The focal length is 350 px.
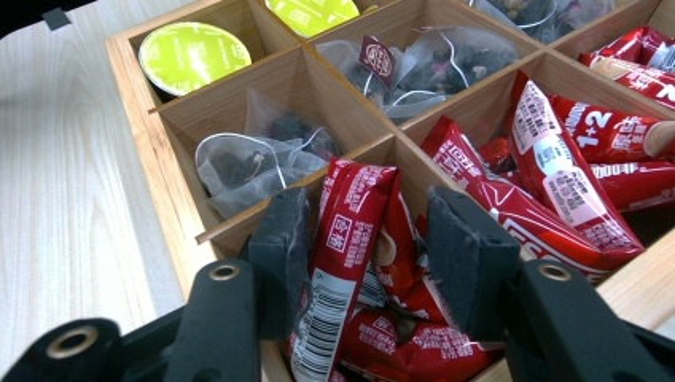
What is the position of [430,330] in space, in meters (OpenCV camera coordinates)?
(0.030, 0.045, 0.110)

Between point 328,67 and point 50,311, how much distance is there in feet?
0.612

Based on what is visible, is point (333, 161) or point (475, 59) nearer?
point (333, 161)

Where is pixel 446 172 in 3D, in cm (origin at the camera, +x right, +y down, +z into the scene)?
(3.6, -0.6, 11.4)

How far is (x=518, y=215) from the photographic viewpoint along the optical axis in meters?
0.097

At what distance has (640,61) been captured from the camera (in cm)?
13.9

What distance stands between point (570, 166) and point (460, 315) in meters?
0.061

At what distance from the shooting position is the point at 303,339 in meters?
0.098

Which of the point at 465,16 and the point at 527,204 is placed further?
the point at 465,16

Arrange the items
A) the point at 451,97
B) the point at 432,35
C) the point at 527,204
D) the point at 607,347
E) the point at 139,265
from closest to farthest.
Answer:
the point at 607,347, the point at 527,204, the point at 451,97, the point at 432,35, the point at 139,265

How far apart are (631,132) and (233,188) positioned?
0.447 feet

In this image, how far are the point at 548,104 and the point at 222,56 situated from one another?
0.151 metres

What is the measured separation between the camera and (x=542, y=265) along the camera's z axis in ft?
0.198

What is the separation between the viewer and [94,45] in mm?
331

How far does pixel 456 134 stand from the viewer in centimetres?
11.8

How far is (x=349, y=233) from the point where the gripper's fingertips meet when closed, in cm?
2.0

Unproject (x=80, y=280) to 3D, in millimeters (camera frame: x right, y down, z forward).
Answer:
(-138, 49, 185)

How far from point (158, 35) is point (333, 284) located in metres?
0.159

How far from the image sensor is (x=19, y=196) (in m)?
0.227

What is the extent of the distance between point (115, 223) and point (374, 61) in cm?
17.5

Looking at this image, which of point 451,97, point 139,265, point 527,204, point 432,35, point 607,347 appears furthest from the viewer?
point 139,265

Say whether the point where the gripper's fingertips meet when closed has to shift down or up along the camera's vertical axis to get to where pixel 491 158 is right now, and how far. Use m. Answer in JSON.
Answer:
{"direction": "up", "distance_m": 0.019}

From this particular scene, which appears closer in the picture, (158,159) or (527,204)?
(527,204)

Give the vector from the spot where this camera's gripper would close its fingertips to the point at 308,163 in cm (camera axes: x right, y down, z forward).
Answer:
(-2.1, -1.8, 3.3)

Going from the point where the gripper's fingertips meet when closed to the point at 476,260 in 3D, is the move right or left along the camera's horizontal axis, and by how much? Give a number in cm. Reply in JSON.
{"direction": "right", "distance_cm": 1.7}

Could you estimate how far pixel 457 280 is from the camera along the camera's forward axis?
0.237 feet

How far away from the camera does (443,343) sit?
0.105 meters
